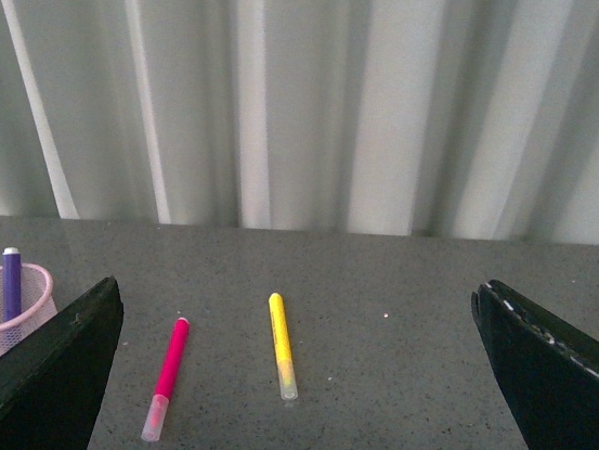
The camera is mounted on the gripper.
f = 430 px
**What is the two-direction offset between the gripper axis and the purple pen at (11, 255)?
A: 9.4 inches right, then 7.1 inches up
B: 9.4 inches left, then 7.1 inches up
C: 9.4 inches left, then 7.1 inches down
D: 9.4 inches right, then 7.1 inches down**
C

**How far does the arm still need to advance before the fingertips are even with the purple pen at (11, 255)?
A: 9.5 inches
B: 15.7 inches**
A

